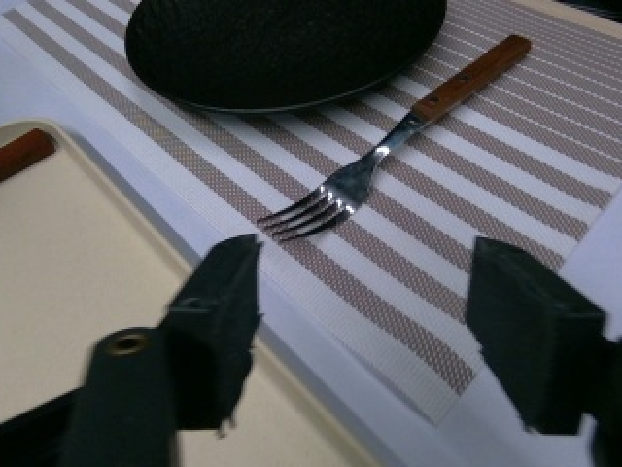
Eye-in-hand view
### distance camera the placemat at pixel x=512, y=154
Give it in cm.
About 22.0 centimeters.

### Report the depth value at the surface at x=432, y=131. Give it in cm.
About 23.5 centimeters.

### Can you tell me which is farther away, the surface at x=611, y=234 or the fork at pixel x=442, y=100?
The fork at pixel x=442, y=100.

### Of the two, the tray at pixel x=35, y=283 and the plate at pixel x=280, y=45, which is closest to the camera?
The tray.

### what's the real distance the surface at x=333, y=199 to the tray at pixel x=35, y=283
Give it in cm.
About 15.0 centimeters.

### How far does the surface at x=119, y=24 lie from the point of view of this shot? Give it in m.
About 0.329 meters.

